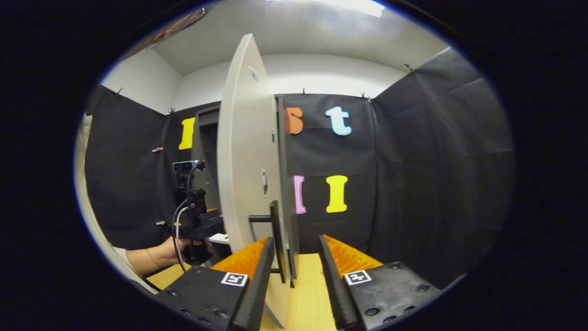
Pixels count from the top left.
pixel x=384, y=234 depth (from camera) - 90.0 cm
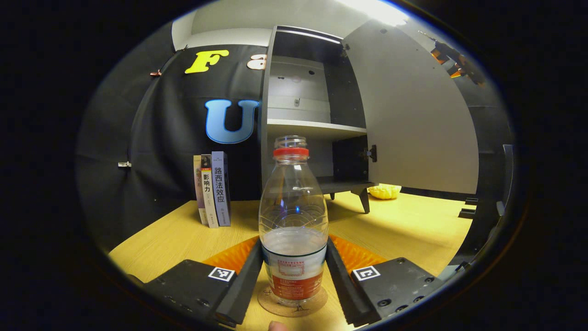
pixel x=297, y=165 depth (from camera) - 11.3 cm
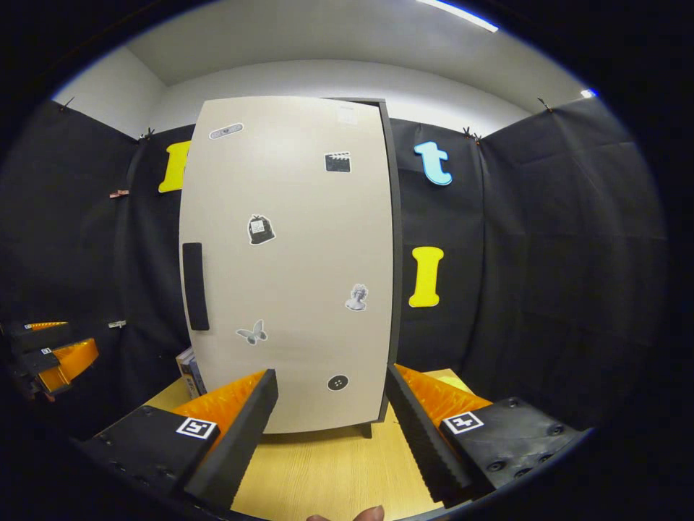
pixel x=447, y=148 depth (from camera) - 103.2 cm
